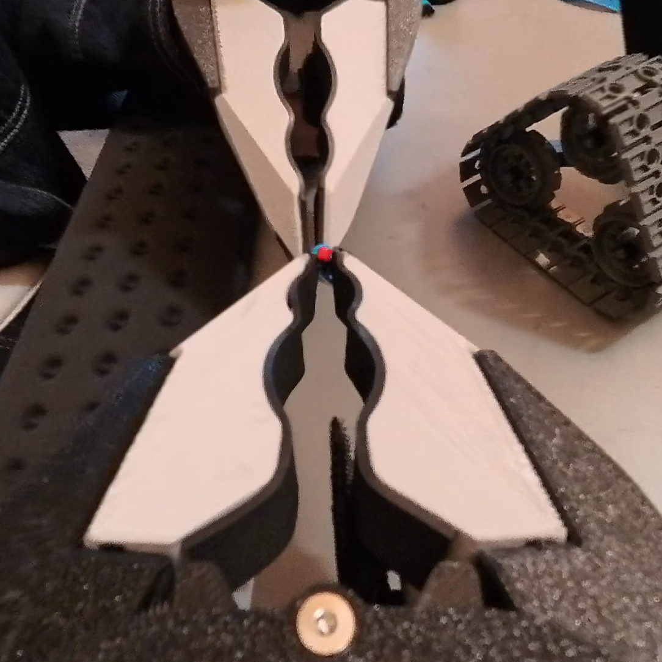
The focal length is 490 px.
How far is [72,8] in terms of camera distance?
0.287 metres

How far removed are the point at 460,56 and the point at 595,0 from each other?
11.4 centimetres

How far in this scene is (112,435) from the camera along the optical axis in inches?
3.12

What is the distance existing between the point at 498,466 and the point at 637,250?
0.538 feet

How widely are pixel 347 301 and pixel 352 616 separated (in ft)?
0.253

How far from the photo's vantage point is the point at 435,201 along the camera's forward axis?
26.1 cm

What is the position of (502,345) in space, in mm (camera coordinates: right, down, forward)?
(74, 5, 208)

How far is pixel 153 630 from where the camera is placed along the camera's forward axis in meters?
0.053

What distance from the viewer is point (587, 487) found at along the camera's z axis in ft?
0.232

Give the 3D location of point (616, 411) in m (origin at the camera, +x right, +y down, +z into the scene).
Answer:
(0.109, 0.030, 0.188)

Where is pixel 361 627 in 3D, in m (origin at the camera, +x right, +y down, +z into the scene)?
(0.003, 0.031, 0.053)

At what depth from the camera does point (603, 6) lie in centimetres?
34.6

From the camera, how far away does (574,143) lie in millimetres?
195

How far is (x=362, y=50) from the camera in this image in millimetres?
171

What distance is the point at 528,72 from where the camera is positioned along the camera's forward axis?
12.44 inches
